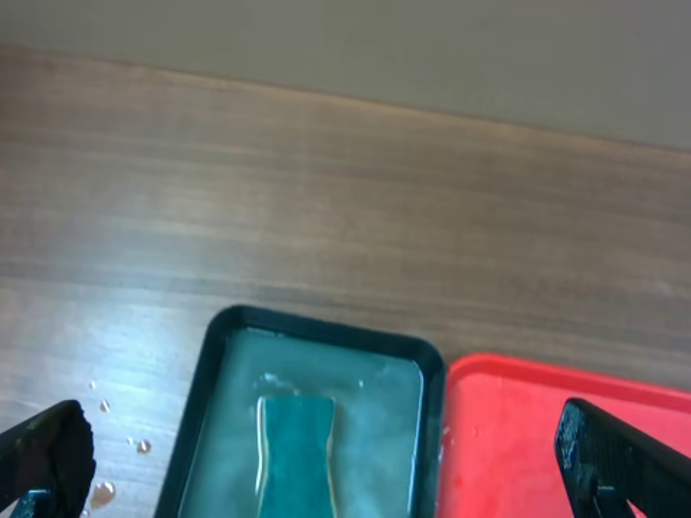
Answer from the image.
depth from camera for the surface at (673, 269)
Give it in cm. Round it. 46 cm
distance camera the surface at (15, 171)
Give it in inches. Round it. 18 in
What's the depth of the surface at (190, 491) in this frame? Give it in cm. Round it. 34 cm
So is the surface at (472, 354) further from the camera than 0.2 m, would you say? yes
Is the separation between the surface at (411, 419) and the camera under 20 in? yes
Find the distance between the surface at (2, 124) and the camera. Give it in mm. 481 mm
